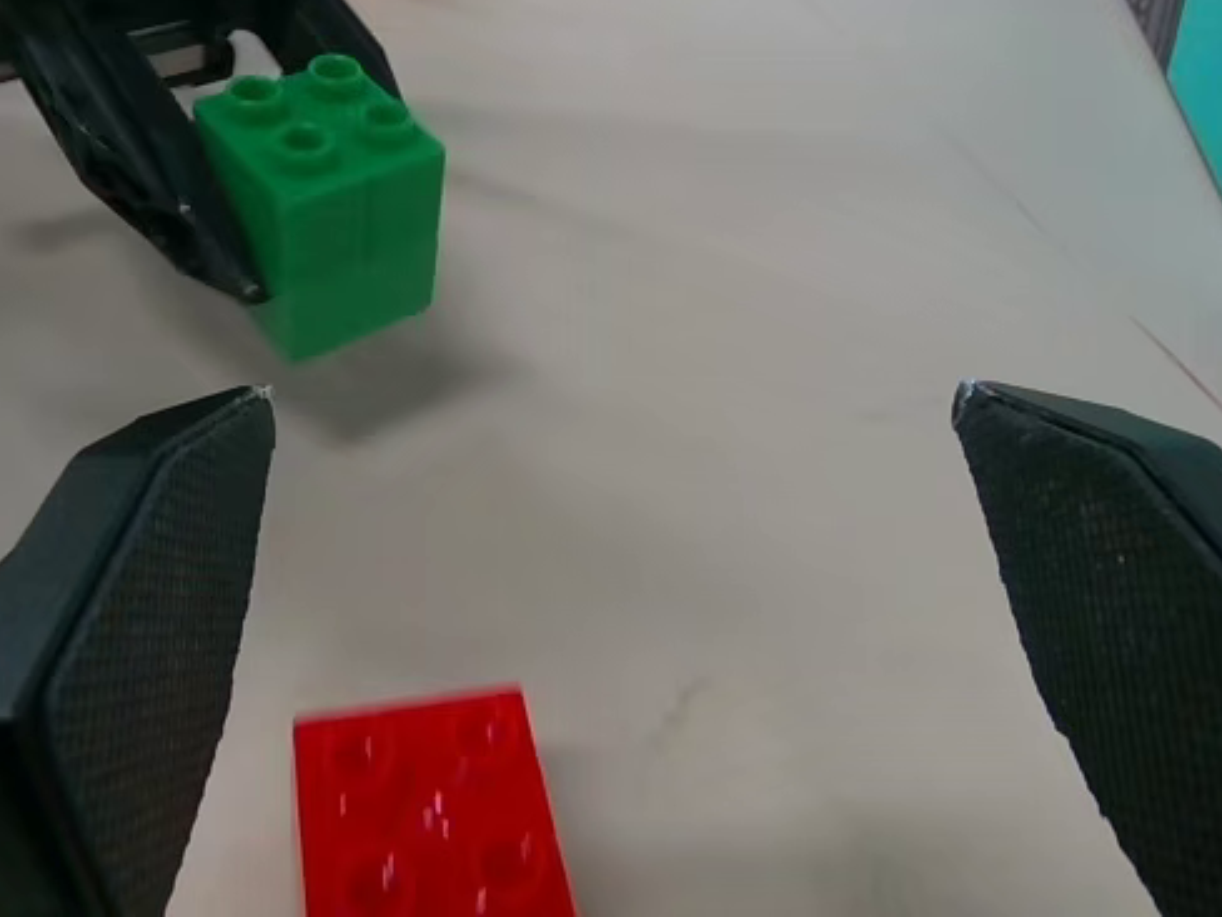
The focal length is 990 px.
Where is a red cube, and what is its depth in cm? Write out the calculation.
Location: (421, 803)
Edges: (296, 819), (550, 799)
Apparent size = √((550 - 296)² + (819 - 799)²) = 255 px
True size ≈ 3.2 cm
Depth = focal length × true size / apparent size = 990 × 3.2 / 255 = 12.4 cm
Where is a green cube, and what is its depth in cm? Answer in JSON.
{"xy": [316, 201], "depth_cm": 15.9}
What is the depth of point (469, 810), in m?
0.122
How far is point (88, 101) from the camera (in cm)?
16.9
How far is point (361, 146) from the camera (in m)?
0.170
